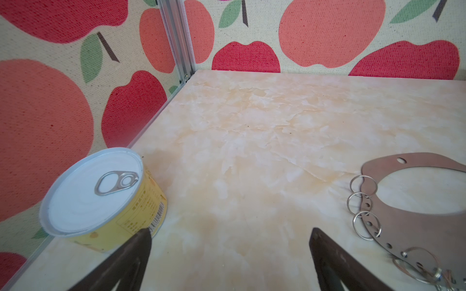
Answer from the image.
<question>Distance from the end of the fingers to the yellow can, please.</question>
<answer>I estimate 10.4cm.</answer>
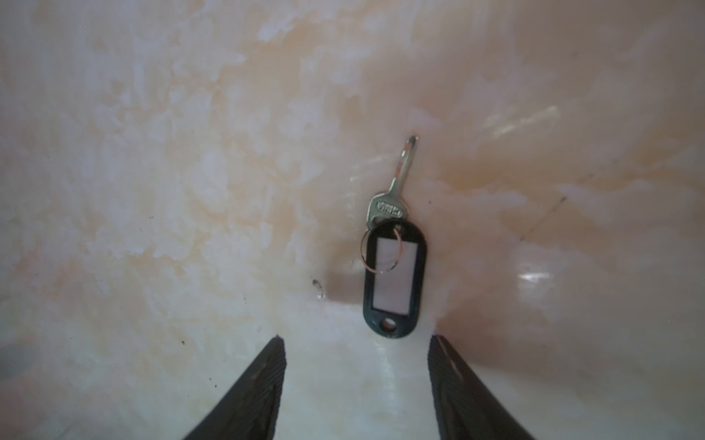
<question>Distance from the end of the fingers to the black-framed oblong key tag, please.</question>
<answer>I estimate 2.7cm.</answer>
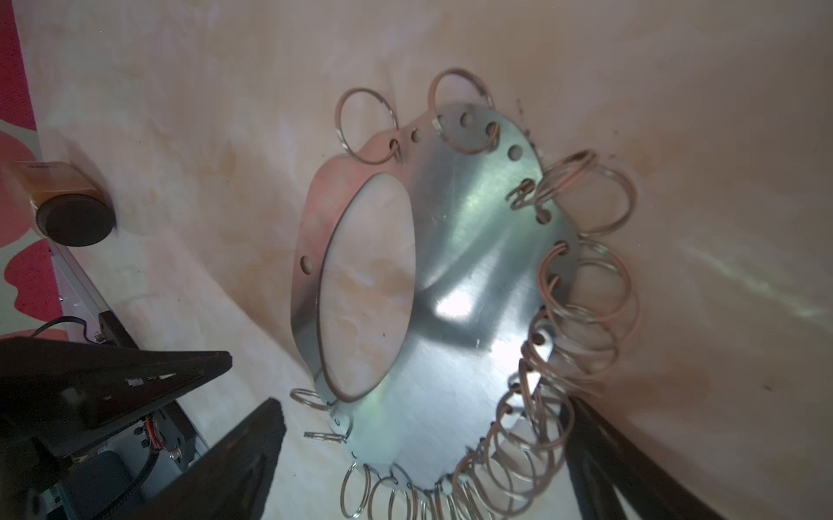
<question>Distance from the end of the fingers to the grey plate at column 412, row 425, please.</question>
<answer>I estimate 4.9cm.</answer>
